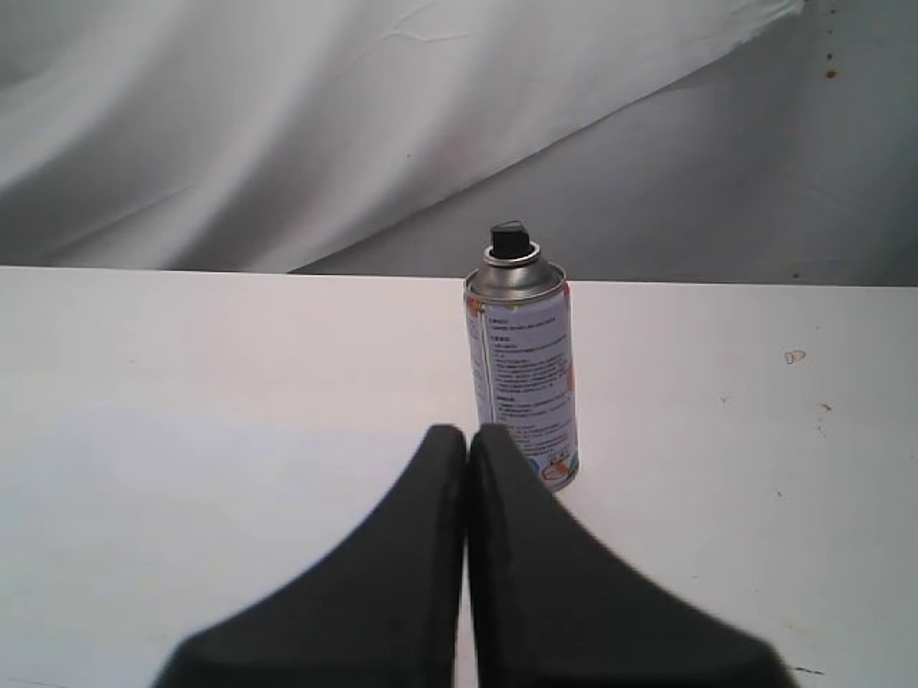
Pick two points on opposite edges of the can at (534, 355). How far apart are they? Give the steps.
Actual size: about 5.7 cm
Opposite edges: (472, 359), (571, 353)
Apparent size = sqrt((571 - 472)^2 + (359 - 353)^2) = 99 px
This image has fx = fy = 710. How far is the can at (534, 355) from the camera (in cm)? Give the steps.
Distance from the camera = focal length * actual size / apparent size = 710 * 5.7 / 99 = 40.9 cm
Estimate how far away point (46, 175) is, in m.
1.183
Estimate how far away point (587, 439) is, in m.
0.472
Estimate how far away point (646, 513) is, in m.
0.403
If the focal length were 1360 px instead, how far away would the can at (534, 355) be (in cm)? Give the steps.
Distance from the camera = focal length * actual size / apparent size = 1360 * 5.7 / 99 = 78.3 cm
